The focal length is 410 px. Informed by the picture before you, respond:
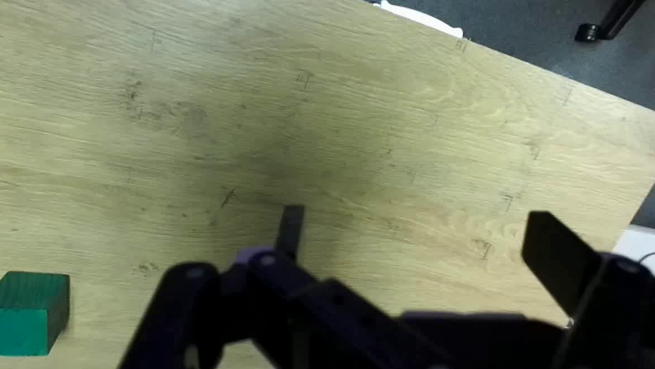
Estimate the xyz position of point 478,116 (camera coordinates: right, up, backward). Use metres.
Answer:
(0.144, 0.064, -0.391)

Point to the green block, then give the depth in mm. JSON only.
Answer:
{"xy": [20, 313], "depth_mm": 325}

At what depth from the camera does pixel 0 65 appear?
306 millimetres

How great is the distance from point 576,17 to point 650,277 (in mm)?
1368

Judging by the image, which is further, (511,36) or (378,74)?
(511,36)

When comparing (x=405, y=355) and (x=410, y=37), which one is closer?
(x=405, y=355)

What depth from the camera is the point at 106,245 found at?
0.37 m

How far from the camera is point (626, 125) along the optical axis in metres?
0.43

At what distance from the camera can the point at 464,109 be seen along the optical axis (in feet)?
1.27

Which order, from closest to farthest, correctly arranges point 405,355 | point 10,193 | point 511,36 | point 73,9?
point 405,355, point 73,9, point 10,193, point 511,36

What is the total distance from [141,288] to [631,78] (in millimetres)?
1536

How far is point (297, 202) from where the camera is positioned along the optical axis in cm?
38.9

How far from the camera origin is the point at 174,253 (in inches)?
15.24

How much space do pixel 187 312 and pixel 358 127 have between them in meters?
0.30

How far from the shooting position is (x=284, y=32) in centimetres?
33.3

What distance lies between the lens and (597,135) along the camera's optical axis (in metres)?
0.42

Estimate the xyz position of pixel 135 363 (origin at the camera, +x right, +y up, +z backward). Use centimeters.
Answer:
(-3.7, -3.4, -7.9)

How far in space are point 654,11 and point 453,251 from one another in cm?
132.0
